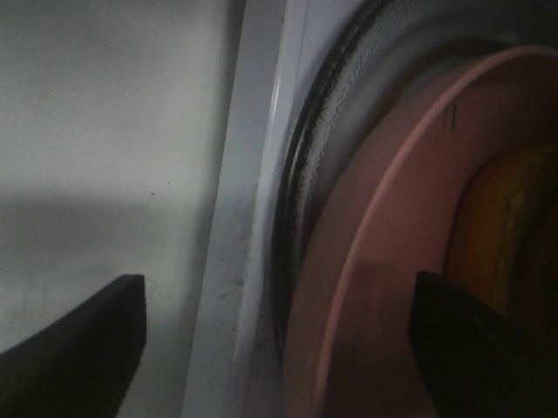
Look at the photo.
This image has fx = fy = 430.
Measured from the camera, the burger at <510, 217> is 0.170 meters away.
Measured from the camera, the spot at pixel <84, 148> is 0.143 meters away.
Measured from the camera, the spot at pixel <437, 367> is 0.107 meters away.
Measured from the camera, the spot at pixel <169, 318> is 0.168 meters away.
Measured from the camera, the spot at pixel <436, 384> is 0.107 meters away.
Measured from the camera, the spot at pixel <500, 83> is 0.172 meters away.
